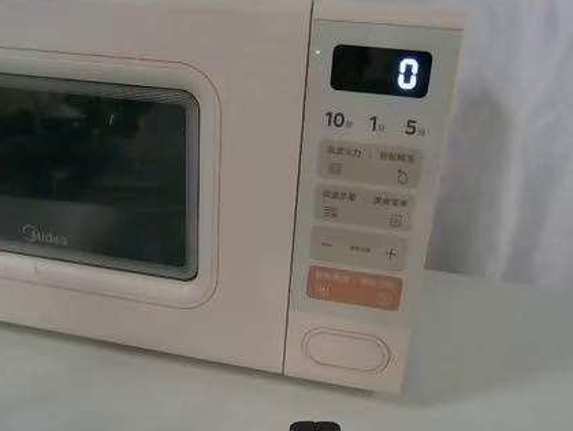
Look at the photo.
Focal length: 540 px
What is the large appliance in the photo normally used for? It is normally used for heating or cooking food.
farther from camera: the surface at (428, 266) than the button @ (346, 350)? yes
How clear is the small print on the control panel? The small print is blurry and hard to read.
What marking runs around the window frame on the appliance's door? A thin reddish outline
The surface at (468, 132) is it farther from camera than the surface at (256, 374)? yes
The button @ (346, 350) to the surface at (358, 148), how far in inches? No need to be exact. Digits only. 5
